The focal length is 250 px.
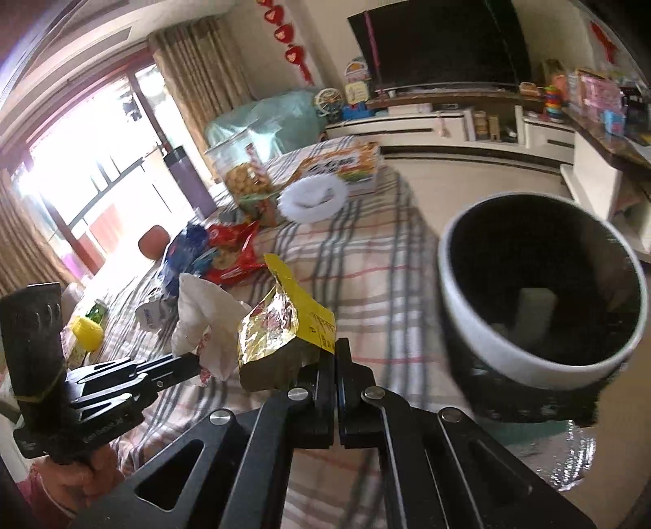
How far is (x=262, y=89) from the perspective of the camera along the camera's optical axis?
2.09 meters

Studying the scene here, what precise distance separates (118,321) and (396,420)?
550mm

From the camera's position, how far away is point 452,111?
47.55 inches

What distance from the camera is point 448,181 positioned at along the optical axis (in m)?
1.24

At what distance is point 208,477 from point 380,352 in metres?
0.14

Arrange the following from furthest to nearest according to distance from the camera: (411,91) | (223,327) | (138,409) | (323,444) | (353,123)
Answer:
1. (353,123)
2. (411,91)
3. (223,327)
4. (138,409)
5. (323,444)

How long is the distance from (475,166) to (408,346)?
1.58m

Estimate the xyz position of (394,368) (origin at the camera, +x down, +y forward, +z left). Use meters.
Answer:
(0.059, 0.153, -0.042)

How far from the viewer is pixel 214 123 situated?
6.046ft

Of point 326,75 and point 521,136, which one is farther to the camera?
point 326,75

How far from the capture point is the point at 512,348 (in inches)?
4.17

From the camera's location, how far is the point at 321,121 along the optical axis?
179.3cm

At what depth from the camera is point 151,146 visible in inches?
95.35

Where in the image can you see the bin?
(540,366)

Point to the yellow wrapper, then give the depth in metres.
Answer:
[284,324], 0.103 metres

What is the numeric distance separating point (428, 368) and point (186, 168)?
1.988 ft

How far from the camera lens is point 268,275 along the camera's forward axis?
27.6cm

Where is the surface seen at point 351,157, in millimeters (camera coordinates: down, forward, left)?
(-211, 399, -38)

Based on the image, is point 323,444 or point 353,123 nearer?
point 323,444
